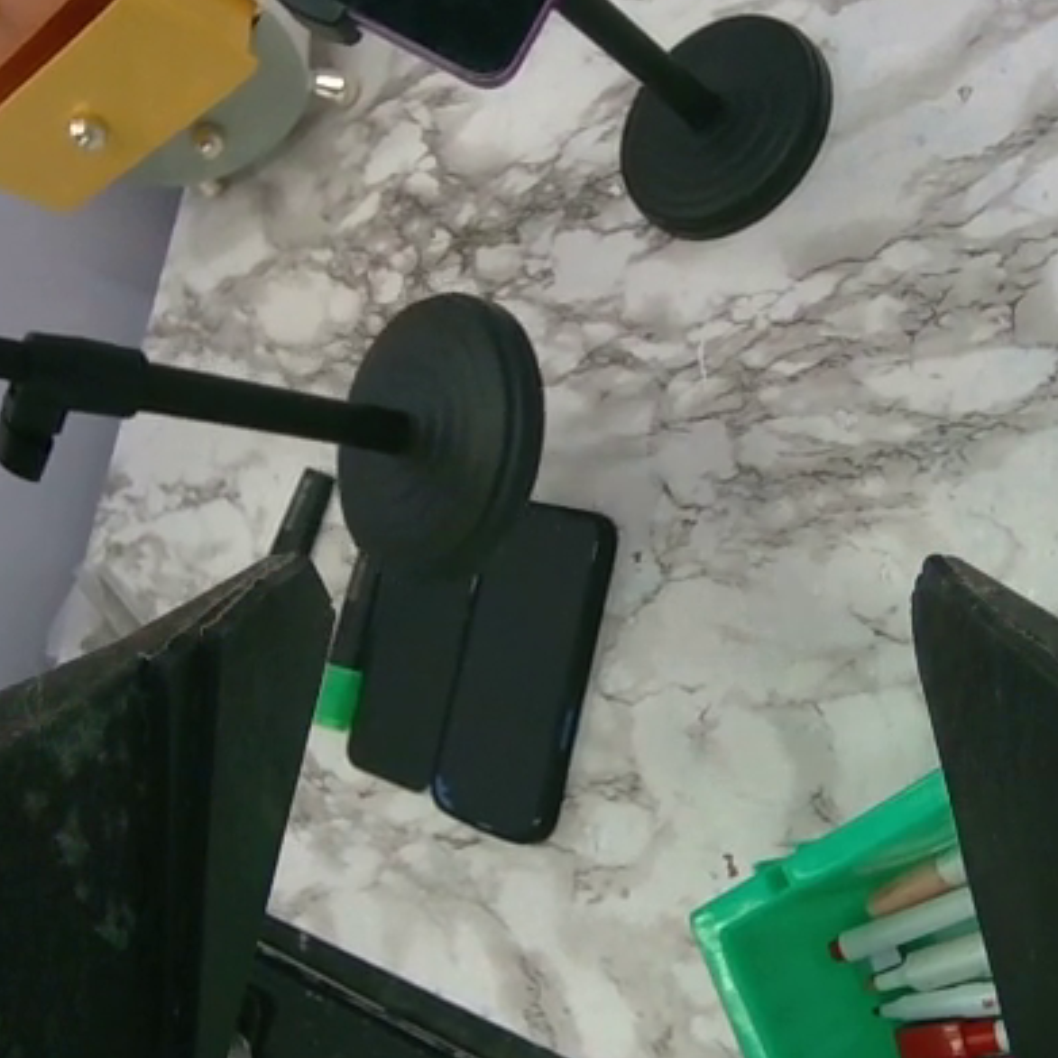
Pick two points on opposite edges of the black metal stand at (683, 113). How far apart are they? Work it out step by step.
Physical size: about 10.0 cm
Edge pixels: (659, 227), (701, 31)
Apparent size = sqrt((701 - 659)^2 + (227 - 31)^2) = 200 px
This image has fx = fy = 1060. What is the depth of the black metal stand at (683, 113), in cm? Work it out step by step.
Depth = focal length * physical size / apparent size = 1060 * 10.0 / 200 = 53.0 cm
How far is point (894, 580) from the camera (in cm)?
40.6
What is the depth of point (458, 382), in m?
0.37
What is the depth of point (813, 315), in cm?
46.0
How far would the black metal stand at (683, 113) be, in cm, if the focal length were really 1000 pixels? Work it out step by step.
Depth = focal length * physical size / apparent size = 1000 * 10.0 / 200 = 50.0 cm
